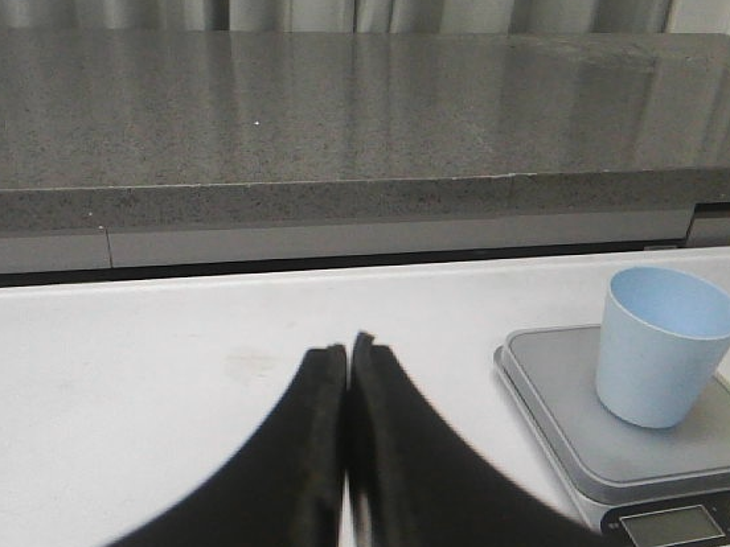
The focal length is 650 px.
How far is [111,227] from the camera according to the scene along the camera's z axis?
566 millimetres

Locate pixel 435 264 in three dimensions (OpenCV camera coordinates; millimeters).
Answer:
(71, -9, 651)

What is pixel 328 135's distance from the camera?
2.226 ft

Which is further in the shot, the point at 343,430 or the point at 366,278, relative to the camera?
the point at 366,278

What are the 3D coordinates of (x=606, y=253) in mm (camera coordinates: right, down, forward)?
(256, -22, 699)

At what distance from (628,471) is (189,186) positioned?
397mm

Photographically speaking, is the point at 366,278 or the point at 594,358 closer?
the point at 594,358

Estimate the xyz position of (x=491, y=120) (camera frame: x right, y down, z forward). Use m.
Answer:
(0.145, -0.175, 0.740)

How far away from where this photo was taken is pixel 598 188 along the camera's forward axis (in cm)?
63.9

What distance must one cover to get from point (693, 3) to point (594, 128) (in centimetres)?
68.3

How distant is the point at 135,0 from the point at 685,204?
88.8 cm

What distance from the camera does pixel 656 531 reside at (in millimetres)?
379

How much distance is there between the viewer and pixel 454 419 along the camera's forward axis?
0.475 metres

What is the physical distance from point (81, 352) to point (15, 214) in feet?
0.448

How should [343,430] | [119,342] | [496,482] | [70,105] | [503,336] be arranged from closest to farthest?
[496,482] < [343,430] < [119,342] < [503,336] < [70,105]

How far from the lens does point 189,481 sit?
0.417 metres

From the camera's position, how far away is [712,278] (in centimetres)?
65.5

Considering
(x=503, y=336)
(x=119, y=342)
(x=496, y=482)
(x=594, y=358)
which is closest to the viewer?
(x=496, y=482)

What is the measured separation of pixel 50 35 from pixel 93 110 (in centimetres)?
39.0

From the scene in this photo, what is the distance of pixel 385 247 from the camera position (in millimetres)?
643

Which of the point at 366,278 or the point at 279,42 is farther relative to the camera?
the point at 279,42

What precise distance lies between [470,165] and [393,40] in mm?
546

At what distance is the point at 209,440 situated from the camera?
1.462 feet
